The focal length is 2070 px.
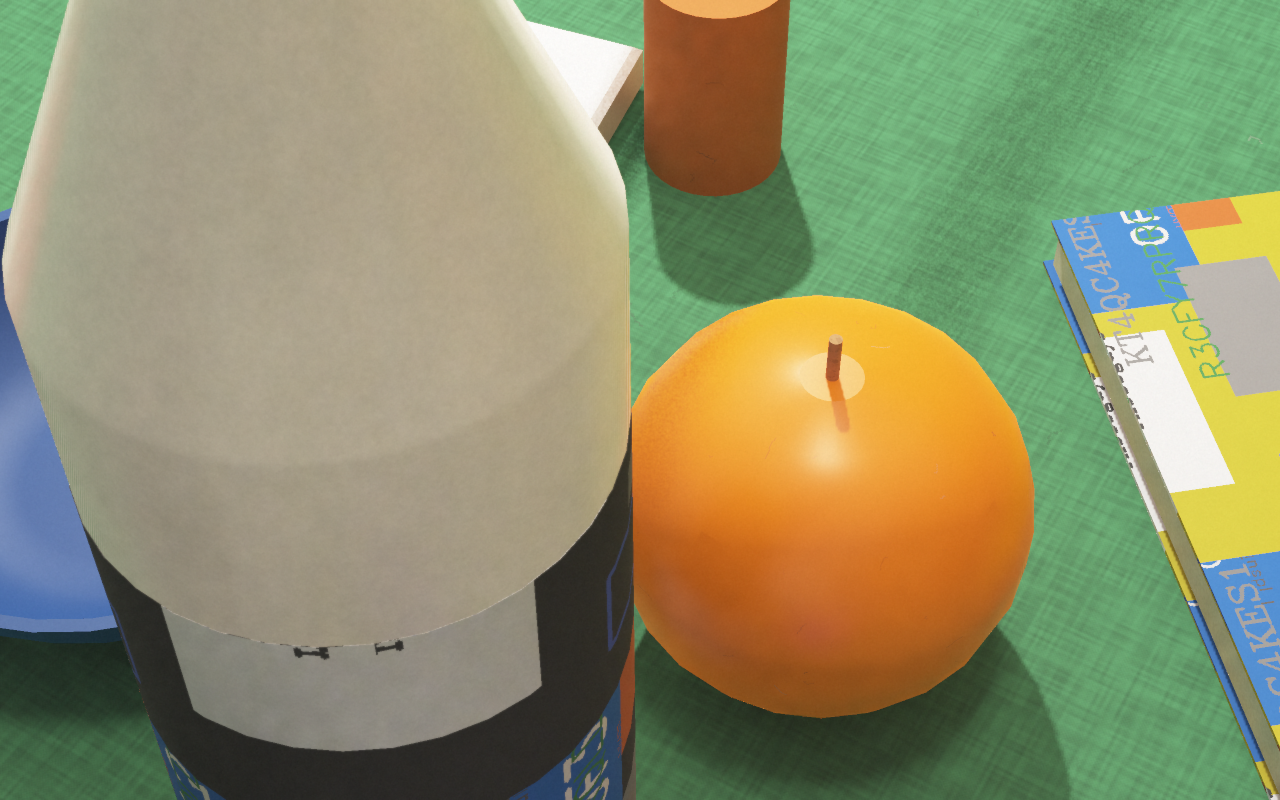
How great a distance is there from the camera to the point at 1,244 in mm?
473

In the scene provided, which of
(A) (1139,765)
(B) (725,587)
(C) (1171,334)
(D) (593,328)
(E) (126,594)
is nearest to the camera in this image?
(D) (593,328)

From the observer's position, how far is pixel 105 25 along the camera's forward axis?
21.4cm

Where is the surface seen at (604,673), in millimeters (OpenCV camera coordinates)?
(-5, 39, 299)

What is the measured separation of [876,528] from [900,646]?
24 mm

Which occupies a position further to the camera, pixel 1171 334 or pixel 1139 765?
pixel 1171 334

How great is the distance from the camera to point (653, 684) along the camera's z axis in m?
0.429

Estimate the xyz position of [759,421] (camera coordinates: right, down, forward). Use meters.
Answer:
(0.022, 0.004, 0.377)

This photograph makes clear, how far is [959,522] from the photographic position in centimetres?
37.6

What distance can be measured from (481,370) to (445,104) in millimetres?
31

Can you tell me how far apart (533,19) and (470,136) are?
1.163 feet

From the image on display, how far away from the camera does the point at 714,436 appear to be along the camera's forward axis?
1.246 ft

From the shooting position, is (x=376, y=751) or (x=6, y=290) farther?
(x=376, y=751)

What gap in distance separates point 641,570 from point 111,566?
0.144 m

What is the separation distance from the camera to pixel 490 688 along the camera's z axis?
27.3 centimetres

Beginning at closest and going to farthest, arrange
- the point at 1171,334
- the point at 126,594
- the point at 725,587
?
the point at 126,594 → the point at 725,587 → the point at 1171,334

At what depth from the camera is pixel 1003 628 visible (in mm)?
438

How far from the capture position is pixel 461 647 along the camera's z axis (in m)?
0.263

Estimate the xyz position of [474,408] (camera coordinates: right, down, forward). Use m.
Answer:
(-0.019, 0.001, 0.233)

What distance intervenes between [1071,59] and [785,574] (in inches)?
9.44

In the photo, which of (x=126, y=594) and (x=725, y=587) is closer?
(x=126, y=594)

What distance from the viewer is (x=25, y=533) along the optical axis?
17.73 inches
